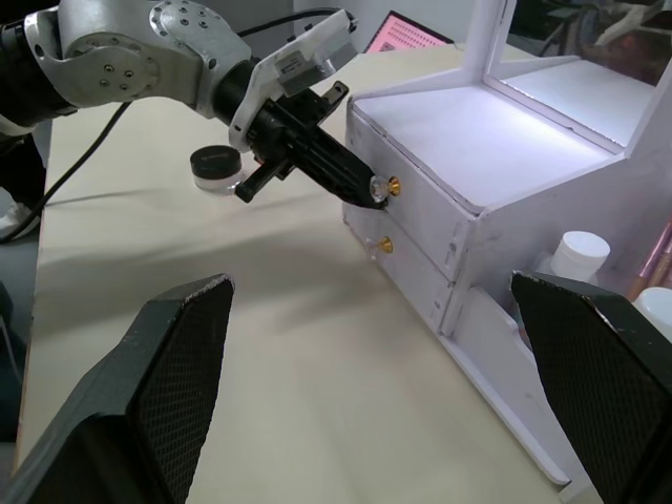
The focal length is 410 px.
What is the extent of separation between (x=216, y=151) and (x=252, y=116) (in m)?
0.187

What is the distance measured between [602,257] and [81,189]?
45.1 cm

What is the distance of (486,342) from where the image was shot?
252mm

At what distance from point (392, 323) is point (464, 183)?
12.2 centimetres

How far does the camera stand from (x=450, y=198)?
239 millimetres

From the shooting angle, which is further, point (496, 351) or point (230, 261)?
point (230, 261)

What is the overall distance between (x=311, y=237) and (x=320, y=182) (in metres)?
0.096

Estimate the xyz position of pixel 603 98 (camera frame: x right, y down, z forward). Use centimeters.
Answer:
(21.6, -12.2, 33.4)

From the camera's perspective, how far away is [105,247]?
35.8 cm

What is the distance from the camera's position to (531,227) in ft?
0.795

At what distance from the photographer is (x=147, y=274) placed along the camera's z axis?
336 mm

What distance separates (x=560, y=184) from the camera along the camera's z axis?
22.9 centimetres

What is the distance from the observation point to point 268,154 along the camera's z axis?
0.278m

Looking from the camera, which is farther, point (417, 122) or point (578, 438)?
point (417, 122)

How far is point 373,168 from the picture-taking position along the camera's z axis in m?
0.309

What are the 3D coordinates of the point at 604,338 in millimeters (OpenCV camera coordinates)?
(45, 15, 69)

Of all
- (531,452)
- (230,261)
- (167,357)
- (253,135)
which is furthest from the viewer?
(230,261)
